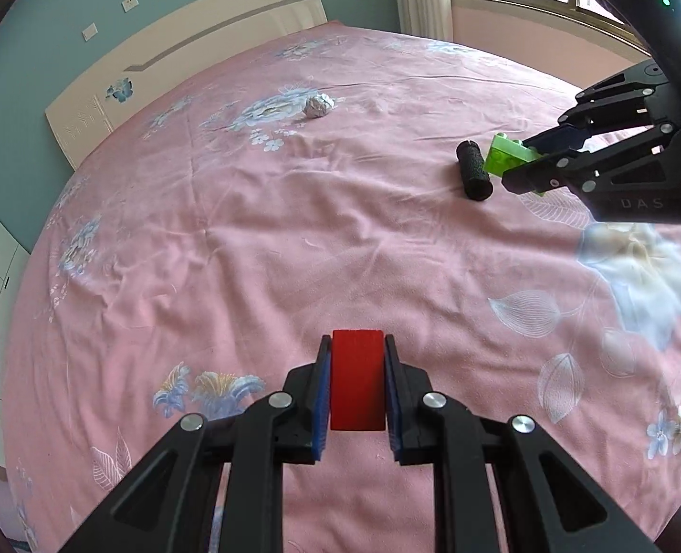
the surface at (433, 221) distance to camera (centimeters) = 29.0
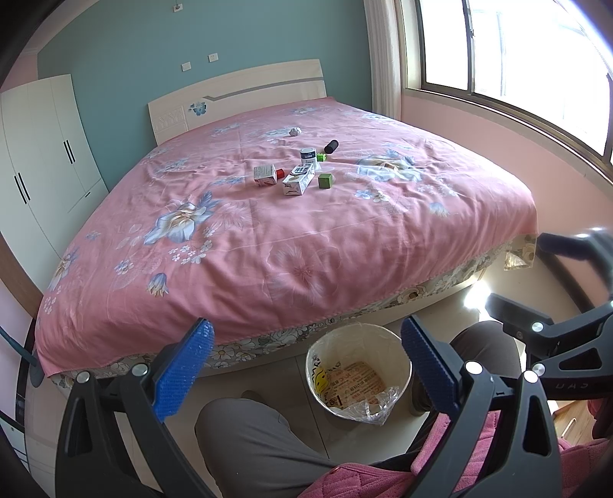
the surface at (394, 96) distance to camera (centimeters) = 173.9
